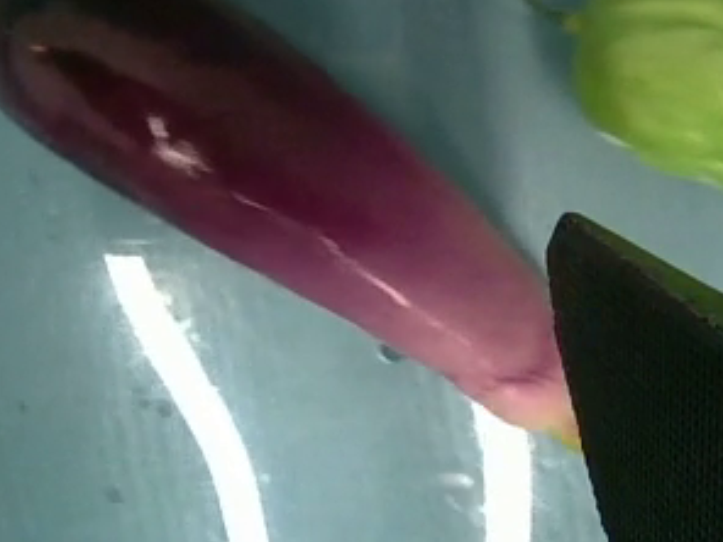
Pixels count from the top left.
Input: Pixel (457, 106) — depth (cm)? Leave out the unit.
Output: 22.0
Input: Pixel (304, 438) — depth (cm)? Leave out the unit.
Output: 24.2
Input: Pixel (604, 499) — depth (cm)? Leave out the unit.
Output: 12.2
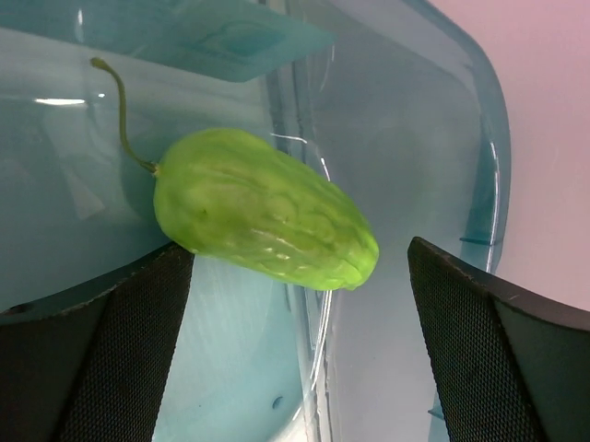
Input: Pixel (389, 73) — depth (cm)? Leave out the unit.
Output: 18.4
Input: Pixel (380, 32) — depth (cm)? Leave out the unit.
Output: 17.9
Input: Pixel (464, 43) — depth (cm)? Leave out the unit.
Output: 15.8
